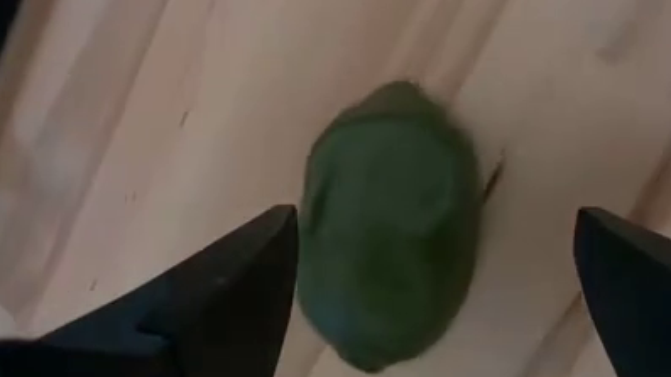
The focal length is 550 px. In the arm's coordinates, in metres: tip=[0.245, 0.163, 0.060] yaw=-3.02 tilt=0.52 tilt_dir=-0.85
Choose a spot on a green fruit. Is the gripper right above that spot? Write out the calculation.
Green fruit: pixel (391, 222)
Going straight down, the gripper lands at: (487, 219)
Gap right in the picture ~ -0.021 m
Gap up in the picture ~ 0.001 m
Picture right, in the arm's axes = (cos(yaw), sin(yaw)) = (cos(-3.02), sin(-3.02)) = (-0.993, -0.121)
Picture up, in the arm's axes = (-sin(yaw), cos(yaw)) = (0.121, -0.993)
Move = gap right * picture right + gap up * picture up = -0.021 * (-0.993, -0.121) + 0.001 * (0.121, -0.993) = (0.021, 0.002) m
Target = tip + move = (0.245, 0.163) + (0.021, 0.002) = (0.266, 0.165) m
Length of the move = sqrt(0.021**2 + 0.002**2) = 0.021 m
Lined up (within 0.02 m)? 0.021 >= 0.02, so no
